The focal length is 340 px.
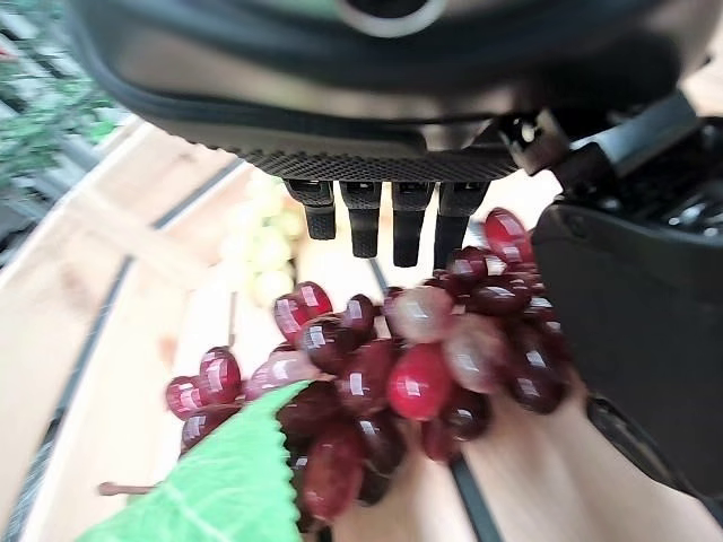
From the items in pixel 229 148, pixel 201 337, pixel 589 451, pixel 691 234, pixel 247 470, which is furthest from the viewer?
pixel 201 337

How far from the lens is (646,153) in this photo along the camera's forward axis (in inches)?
2.03

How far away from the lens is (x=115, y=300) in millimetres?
282

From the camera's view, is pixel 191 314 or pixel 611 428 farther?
pixel 191 314

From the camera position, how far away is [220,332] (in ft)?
0.94

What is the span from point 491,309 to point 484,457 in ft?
0.18

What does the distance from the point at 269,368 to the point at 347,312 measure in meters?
0.04

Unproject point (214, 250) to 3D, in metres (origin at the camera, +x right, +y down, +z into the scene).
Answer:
(-0.179, -0.036, 0.369)

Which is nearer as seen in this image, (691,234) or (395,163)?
(691,234)

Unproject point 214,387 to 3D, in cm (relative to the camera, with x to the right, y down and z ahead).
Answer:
(-8.0, 5.0, 16.5)

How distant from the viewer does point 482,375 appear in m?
0.12

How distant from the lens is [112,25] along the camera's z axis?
0.04m

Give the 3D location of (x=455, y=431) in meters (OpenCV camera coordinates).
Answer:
(0.029, 0.057, 0.133)

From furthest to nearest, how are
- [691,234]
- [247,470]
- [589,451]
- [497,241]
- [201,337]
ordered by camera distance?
[201,337]
[497,241]
[589,451]
[247,470]
[691,234]

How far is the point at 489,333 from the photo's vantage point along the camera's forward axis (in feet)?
0.42

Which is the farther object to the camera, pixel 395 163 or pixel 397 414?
pixel 397 414

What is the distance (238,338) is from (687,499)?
0.867ft

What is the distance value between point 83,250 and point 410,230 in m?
0.30

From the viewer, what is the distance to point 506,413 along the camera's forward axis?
136 millimetres

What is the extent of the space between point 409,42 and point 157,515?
0.11 metres

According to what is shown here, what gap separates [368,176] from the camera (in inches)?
3.25

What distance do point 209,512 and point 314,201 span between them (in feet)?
0.32

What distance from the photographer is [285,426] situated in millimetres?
114
